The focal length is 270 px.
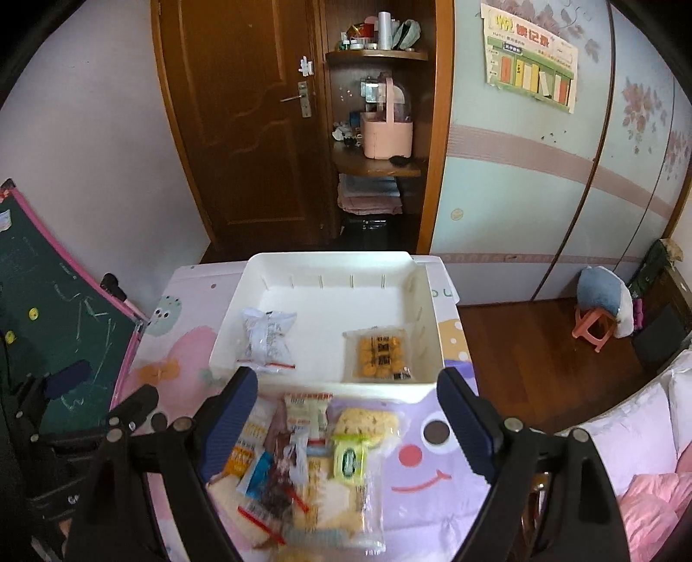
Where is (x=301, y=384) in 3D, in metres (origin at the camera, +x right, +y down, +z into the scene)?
(-0.055, 0.107, 0.307)

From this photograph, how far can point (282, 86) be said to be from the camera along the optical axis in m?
0.934

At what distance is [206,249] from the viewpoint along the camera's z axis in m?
1.625

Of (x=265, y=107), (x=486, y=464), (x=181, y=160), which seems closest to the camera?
(x=486, y=464)

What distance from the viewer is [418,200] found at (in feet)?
2.909

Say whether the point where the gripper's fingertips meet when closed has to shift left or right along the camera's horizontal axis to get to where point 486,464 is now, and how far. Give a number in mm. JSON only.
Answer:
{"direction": "right", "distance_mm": 44}

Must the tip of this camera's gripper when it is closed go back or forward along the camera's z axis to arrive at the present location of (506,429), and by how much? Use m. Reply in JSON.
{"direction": "back", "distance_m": 0.061}

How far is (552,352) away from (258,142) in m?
1.931

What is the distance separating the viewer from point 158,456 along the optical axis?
0.173 feet

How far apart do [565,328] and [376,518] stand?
1.565m

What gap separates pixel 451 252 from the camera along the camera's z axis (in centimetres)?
103.1

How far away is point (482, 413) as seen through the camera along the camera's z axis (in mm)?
77

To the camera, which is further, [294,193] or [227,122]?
[294,193]

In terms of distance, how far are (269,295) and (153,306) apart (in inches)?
39.34

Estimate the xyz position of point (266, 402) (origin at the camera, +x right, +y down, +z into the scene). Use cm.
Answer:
(-12.3, 16.0, 36.8)

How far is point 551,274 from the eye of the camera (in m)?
1.132

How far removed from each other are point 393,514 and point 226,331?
0.360 metres

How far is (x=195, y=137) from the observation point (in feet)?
3.651

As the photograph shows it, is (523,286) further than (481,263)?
Yes

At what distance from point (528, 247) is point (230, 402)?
1298 millimetres

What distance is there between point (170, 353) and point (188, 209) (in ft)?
4.287

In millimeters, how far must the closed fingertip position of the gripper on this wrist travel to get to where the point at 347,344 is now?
312

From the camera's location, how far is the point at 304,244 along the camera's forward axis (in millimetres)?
1693

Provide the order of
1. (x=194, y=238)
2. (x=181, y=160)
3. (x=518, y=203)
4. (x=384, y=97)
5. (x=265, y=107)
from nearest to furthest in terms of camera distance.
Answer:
(x=384, y=97)
(x=518, y=203)
(x=265, y=107)
(x=181, y=160)
(x=194, y=238)

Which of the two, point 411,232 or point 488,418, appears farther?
point 411,232

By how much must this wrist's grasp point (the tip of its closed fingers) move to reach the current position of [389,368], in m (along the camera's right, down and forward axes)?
(0.059, 0.062, 0.229)

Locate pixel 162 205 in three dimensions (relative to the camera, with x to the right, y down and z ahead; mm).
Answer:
(-993, -496, 1106)
